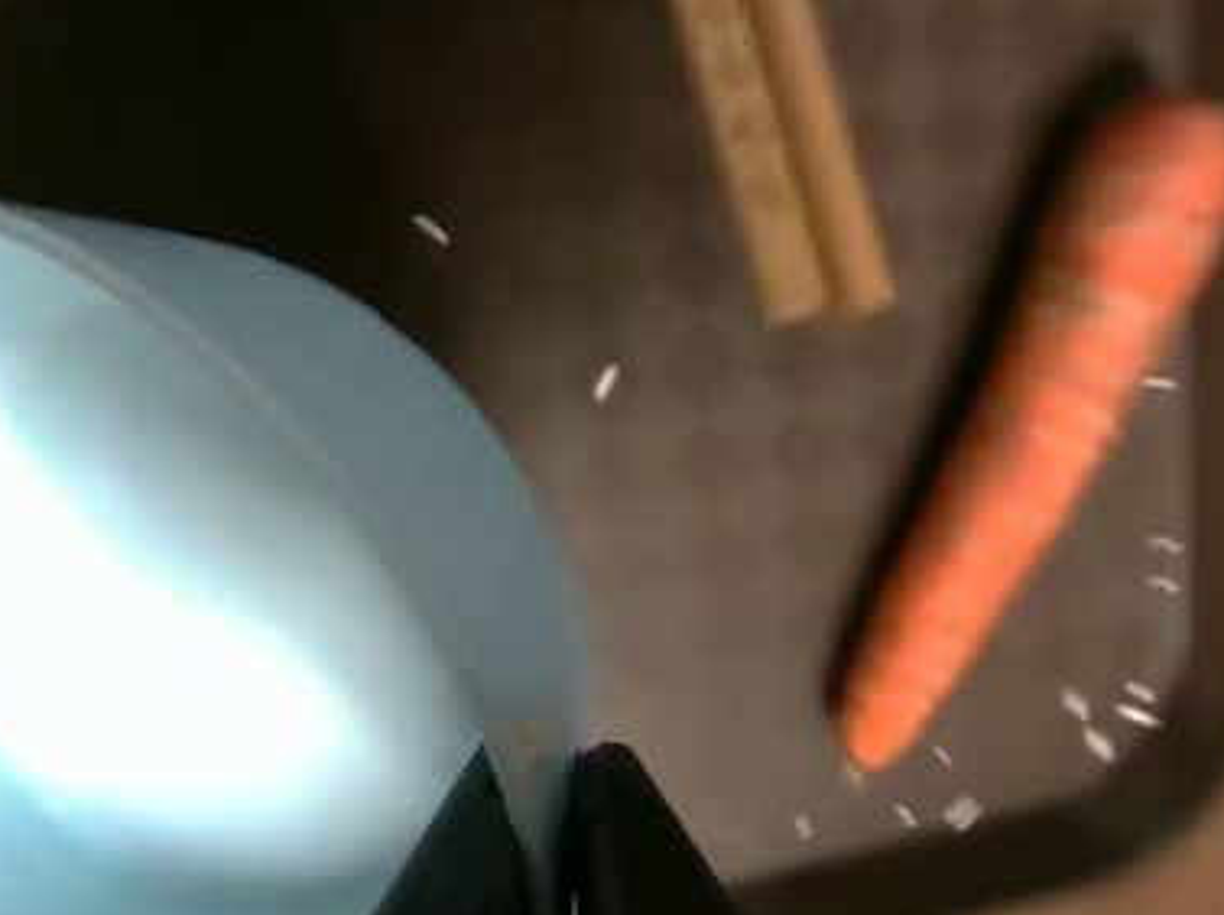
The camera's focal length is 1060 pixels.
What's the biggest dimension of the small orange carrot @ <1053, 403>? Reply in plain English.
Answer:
Roughly 12.8 centimetres at its longest.
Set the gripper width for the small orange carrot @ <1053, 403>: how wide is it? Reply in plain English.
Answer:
My estimate is 2.2 centimetres.
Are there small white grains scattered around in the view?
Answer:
Yes, small white grains are scattered around.
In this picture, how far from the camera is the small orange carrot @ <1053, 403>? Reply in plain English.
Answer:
17.6 centimetres from the camera.
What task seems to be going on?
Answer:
The gripper seems to be holding the rim of a pale blue bowl-like object to pick it up or put it down.
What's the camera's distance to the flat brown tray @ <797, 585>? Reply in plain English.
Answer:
The camera is 19.7 centimetres from the flat brown tray @ <797, 585>.
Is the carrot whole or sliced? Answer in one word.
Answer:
Whole
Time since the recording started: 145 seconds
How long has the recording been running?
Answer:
The recording has been running for 145 seconds.
